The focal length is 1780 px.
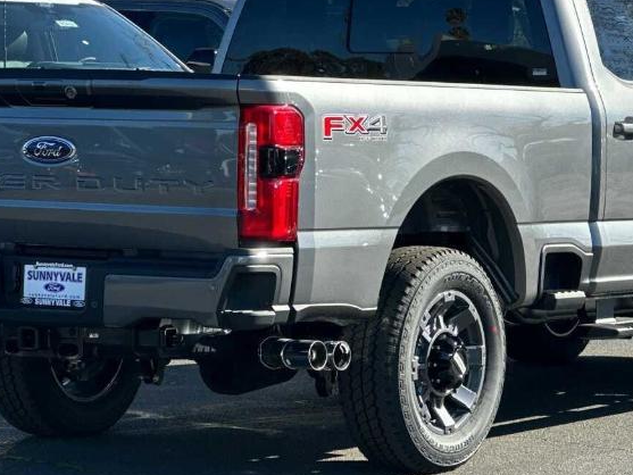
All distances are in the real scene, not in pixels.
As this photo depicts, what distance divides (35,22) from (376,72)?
3617mm

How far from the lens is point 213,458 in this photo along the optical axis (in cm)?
748

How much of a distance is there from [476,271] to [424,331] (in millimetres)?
353

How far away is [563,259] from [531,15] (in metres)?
1.10

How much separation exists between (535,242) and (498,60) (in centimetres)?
96

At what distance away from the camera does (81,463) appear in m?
7.33

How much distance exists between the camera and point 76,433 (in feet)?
26.0

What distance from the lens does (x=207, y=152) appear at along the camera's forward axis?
624cm

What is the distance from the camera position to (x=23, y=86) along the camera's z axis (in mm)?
6570

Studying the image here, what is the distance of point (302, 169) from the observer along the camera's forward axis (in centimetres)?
627

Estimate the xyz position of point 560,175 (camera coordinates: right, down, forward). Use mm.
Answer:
(1032, -261, 7482)

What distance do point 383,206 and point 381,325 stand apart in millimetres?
459

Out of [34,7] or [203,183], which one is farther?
[34,7]

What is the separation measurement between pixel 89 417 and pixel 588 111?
8.48 feet

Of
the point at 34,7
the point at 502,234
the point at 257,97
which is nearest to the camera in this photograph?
the point at 257,97

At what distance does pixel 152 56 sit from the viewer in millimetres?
11419

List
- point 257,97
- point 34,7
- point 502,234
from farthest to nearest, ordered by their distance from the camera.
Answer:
1. point 34,7
2. point 502,234
3. point 257,97

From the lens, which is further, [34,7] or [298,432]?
[34,7]

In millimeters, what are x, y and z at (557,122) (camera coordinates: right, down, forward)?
(1014, -486, 7456)

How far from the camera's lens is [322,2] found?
839cm

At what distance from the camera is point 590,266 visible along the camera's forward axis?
7709 millimetres

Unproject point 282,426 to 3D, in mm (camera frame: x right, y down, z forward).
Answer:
(-158, 879, 8286)
